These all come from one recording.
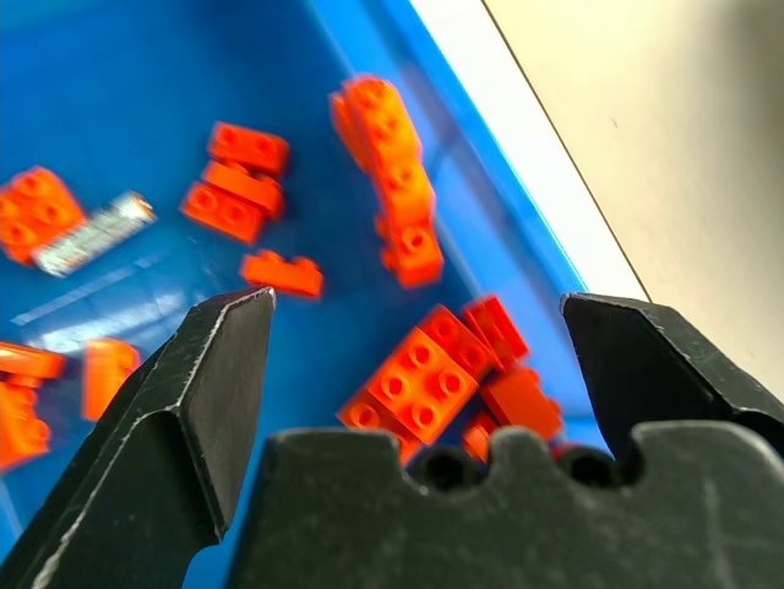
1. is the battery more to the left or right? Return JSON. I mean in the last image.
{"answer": "left"}
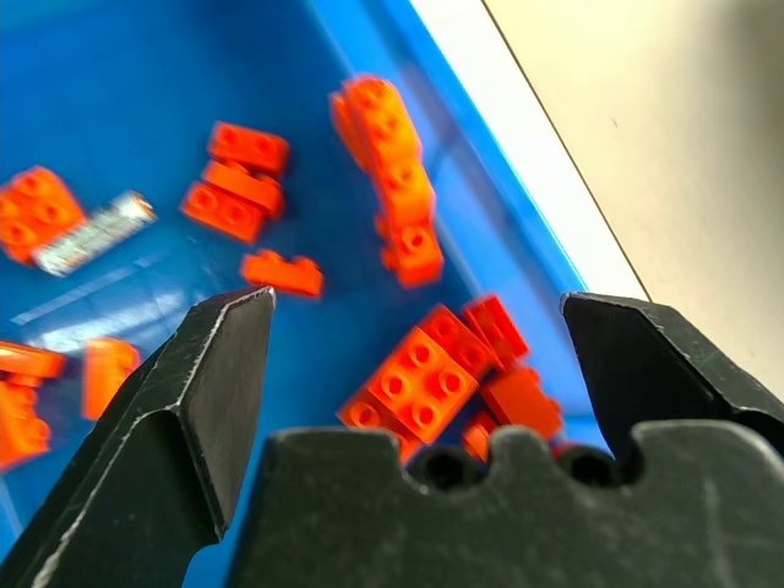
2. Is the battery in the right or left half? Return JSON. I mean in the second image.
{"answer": "left"}
